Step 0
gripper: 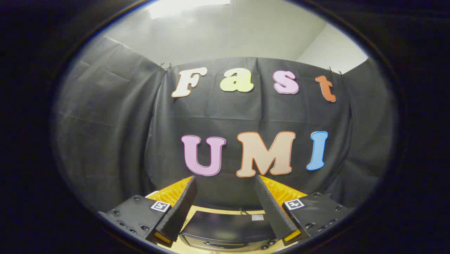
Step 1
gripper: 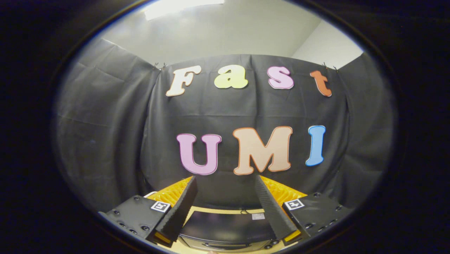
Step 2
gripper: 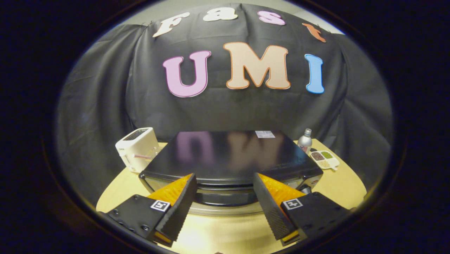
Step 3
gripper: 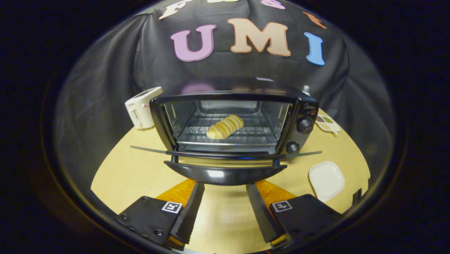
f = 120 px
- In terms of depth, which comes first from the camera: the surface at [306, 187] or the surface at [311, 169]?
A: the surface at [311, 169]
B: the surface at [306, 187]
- B
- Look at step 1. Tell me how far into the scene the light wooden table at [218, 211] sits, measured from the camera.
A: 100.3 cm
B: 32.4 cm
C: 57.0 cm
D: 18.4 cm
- C
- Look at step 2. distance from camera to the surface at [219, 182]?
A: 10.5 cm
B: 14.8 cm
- B
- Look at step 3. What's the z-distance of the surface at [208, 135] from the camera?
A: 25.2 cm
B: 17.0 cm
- A
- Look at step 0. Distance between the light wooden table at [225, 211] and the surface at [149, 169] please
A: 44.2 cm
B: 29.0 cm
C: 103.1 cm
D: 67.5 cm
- D
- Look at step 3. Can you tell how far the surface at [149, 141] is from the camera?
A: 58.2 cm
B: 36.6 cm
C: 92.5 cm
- B
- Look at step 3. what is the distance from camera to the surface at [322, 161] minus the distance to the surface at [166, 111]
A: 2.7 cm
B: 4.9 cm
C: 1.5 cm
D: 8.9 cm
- B
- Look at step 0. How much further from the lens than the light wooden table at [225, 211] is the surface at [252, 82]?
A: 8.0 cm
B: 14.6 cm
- B
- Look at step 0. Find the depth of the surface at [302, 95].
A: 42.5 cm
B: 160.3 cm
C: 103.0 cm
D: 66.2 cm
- D
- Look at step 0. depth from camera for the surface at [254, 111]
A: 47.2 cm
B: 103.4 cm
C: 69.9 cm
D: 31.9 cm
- C
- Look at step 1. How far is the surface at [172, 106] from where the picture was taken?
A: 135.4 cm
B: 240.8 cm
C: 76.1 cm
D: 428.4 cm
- C
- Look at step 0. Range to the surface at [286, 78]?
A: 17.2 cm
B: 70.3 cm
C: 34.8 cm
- B
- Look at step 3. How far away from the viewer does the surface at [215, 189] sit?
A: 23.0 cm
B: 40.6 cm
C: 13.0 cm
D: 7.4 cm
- A
